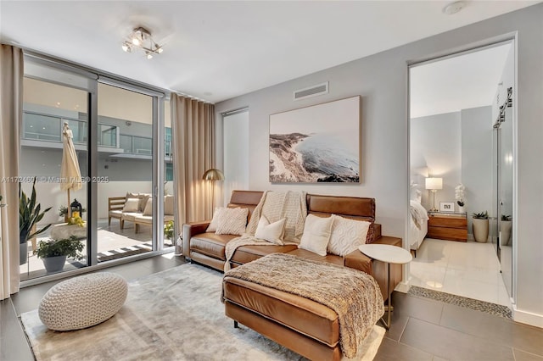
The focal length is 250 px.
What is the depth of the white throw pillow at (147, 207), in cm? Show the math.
Edges: (149, 197), (149, 215)
Physical size ≈ 31.4 cm
Size in the image = 215 - 197 = 18 px
Distance = focal length · physical size / size in the image = 250 · 31.4 / 18 = 436.1 cm
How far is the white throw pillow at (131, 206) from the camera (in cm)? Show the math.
Edges: (124, 205), (138, 205)
Physical size ≈ 24.4 cm
Size in the image = 138 - 124 = 14 px
Distance = focal length · physical size / size in the image = 250 · 24.4 / 14 = 435.7 cm
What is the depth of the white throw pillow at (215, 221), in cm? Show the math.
Edges: (221, 206), (210, 232)
Physical size ≈ 42.7 cm
Size in the image = √((221 - 210)² + (232 - 206)²) = 28 px
Distance = focal length · physical size / size in the image = 250 · 42.7 / 28 = 381.2 cm
